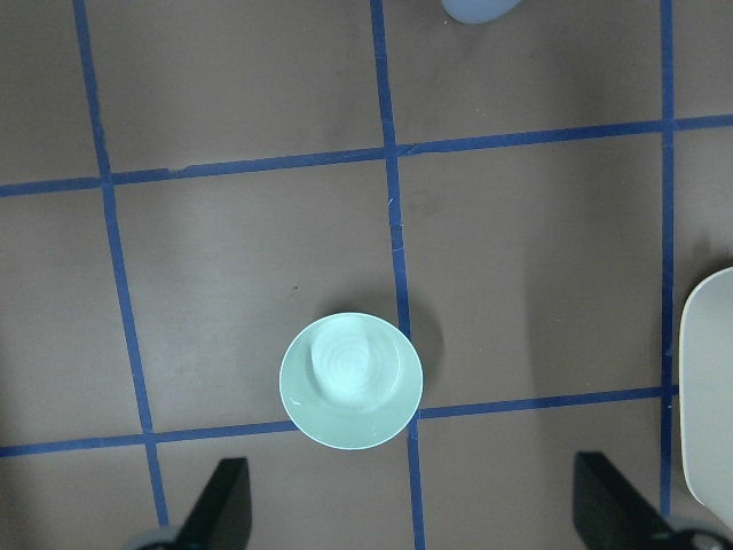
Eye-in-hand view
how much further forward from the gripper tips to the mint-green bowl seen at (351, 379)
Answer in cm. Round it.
Around 32 cm to go.

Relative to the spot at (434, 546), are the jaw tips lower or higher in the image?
The jaw tips are higher in the image.

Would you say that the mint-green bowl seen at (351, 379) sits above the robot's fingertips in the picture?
Yes.

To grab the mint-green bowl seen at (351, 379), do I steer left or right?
Left, that's it.

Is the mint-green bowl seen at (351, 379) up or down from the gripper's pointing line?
It's down in the gripper's frame.

